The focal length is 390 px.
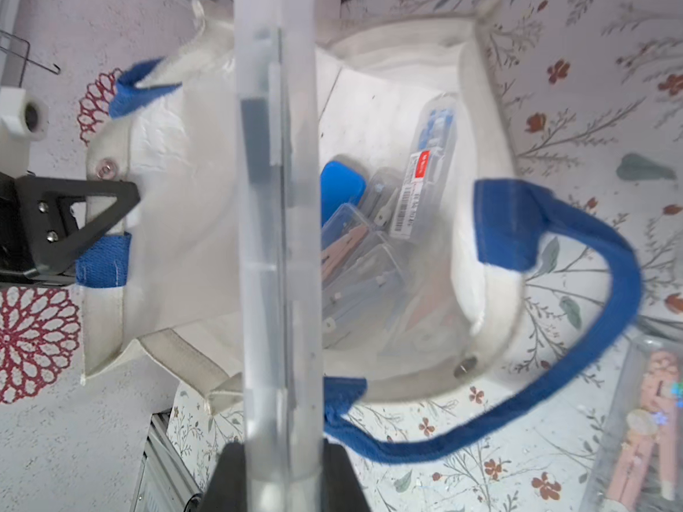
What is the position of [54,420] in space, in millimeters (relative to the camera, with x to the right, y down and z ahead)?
(-504, 270, 617)

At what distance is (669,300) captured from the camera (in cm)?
27.4

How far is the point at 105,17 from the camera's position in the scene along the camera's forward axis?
557 millimetres

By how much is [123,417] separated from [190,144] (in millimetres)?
642

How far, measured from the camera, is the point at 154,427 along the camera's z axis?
2.398 ft

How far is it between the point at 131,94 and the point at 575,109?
1.101ft

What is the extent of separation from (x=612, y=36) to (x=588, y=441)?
272 mm

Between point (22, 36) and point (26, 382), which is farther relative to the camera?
point (26, 382)

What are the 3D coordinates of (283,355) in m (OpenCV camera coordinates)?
(-0.013, 0.020, 0.082)

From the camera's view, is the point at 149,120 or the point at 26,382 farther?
the point at 26,382

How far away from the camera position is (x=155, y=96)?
0.868ft

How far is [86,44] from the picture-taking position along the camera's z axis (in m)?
0.543

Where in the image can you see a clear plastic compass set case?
(279,207)

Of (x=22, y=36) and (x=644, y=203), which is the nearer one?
(x=644, y=203)

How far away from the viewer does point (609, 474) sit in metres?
0.279

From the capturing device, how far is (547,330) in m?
0.315

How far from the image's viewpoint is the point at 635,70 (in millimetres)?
306

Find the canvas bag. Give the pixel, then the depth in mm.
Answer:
(190,207), 287 mm

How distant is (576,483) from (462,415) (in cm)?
8.1
